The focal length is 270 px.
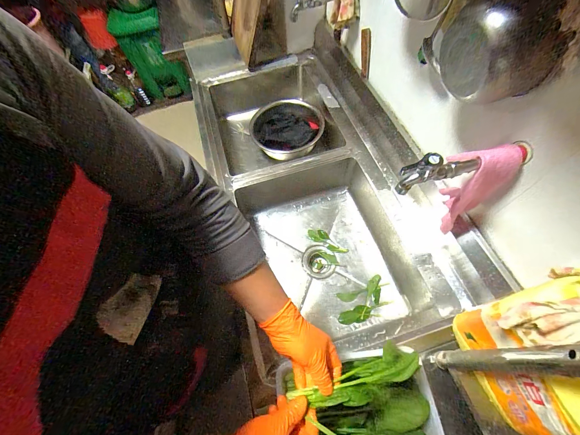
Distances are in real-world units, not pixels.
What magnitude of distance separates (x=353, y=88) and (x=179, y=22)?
3.751ft

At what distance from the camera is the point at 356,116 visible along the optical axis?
38.39 inches

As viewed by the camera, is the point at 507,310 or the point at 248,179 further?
the point at 248,179

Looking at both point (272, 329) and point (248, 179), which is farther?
point (248, 179)

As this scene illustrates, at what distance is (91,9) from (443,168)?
2164 millimetres

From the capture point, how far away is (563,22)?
1.133ft

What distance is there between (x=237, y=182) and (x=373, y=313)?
58.8 centimetres

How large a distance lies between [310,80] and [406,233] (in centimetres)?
85.0

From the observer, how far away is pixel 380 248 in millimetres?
901

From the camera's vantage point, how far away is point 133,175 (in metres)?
0.301

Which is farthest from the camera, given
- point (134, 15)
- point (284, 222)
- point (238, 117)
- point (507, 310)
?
point (134, 15)

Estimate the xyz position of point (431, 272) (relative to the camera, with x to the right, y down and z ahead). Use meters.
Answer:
(0.379, 0.146, 0.710)

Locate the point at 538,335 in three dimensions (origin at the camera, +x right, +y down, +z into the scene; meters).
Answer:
(0.311, 0.148, 0.331)

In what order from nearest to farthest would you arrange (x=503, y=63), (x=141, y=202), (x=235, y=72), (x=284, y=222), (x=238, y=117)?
(x=141, y=202)
(x=503, y=63)
(x=284, y=222)
(x=235, y=72)
(x=238, y=117)

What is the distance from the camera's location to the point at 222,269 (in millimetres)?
379

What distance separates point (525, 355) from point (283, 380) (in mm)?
412

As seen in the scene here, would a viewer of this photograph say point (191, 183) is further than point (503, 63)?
No

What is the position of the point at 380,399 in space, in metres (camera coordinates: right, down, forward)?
(0.176, 0.353, 0.514)

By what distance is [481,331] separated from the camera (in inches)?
17.61

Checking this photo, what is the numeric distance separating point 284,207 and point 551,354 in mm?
804

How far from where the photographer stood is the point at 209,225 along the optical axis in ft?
1.192

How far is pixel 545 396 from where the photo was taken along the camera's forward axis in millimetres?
345

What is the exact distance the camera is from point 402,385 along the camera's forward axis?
0.521 m
